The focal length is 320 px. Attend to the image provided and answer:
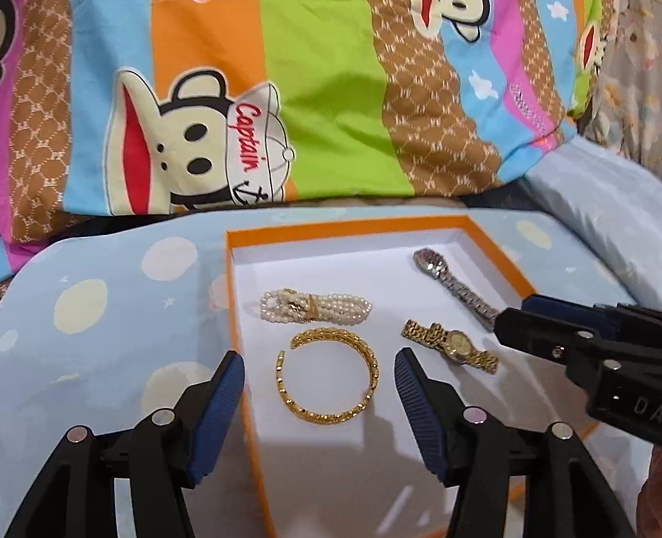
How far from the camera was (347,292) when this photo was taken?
219mm

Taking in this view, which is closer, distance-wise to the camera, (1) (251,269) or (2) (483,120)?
(1) (251,269)

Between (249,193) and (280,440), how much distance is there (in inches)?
9.63

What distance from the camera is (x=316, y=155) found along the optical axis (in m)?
0.359

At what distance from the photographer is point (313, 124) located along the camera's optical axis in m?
0.346

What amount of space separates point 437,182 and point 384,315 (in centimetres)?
26.3

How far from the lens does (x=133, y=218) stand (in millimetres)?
293

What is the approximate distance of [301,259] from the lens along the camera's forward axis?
0.236 metres

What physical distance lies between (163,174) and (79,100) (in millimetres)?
154

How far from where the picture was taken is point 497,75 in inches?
16.98

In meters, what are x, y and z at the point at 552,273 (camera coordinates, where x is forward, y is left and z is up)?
(0.266, -0.228, -0.004)

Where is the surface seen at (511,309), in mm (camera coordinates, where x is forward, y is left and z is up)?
(131, -86, -19)

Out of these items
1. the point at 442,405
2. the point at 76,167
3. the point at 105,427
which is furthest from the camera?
the point at 76,167

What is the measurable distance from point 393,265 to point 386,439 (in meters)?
0.136

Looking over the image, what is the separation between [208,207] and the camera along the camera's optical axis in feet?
0.994

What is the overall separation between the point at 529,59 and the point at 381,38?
41.9cm

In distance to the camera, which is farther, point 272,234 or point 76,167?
point 76,167

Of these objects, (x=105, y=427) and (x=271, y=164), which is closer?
(x=105, y=427)

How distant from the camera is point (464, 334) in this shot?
192 mm

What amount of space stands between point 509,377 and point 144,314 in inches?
9.75

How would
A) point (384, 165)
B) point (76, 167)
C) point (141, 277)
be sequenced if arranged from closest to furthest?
point (141, 277)
point (76, 167)
point (384, 165)

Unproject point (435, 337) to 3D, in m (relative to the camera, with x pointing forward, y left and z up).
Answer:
(0.191, -0.067, -0.044)

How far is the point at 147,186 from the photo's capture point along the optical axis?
285mm
